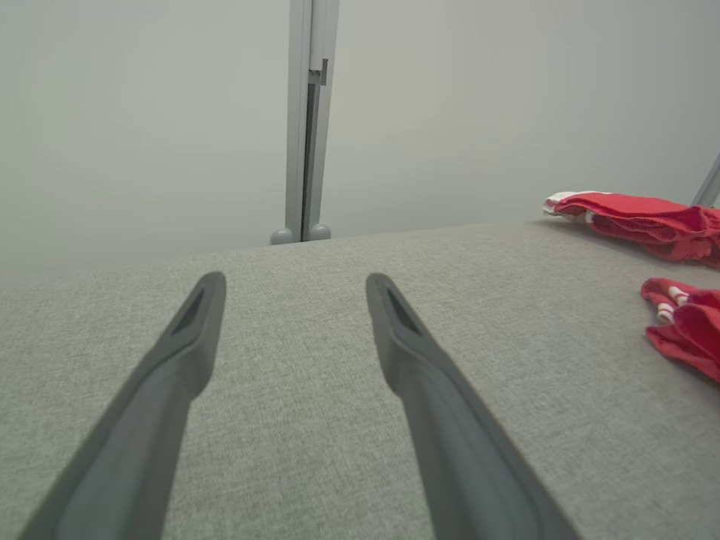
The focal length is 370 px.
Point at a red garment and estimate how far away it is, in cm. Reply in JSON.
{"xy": [715, 237], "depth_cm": 29.7}
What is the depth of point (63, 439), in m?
0.154
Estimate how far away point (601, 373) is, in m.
0.194
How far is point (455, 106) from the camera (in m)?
0.621
